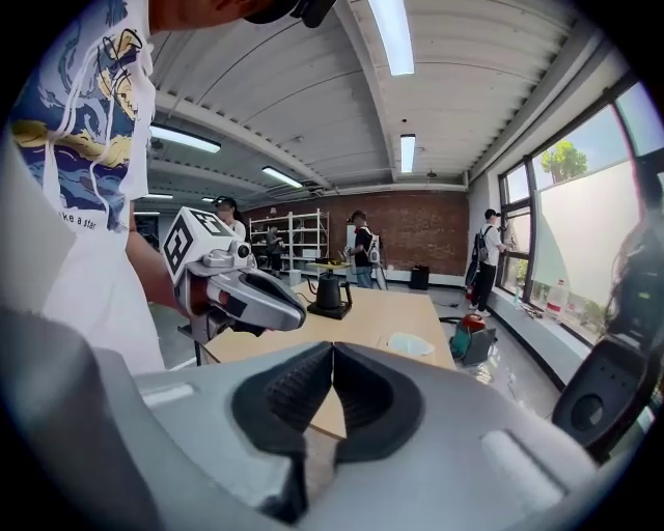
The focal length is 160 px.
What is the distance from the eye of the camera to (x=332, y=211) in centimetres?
456.0

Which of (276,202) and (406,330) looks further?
(276,202)

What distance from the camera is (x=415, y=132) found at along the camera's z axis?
1.86 meters

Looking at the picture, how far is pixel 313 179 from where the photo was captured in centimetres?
371.8

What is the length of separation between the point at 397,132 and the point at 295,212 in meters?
3.89

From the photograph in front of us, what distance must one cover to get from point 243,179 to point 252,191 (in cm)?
89.6

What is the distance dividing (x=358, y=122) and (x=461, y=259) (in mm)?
3877

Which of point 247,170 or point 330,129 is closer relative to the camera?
point 330,129

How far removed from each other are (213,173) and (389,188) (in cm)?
445.3

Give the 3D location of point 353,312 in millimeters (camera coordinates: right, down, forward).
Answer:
(100, 260, 796)

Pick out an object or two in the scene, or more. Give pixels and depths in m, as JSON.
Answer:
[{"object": "tissue box", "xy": [405, 346], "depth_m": 0.382}]

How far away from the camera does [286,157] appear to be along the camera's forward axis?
8.903 feet

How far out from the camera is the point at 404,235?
392.4 cm

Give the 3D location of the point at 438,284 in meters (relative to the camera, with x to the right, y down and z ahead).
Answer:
(2.789, 0.579, 3.736)

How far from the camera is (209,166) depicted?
2684 mm

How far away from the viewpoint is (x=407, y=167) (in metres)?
2.52

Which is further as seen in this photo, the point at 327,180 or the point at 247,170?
the point at 327,180

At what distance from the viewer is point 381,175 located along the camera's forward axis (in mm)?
3693
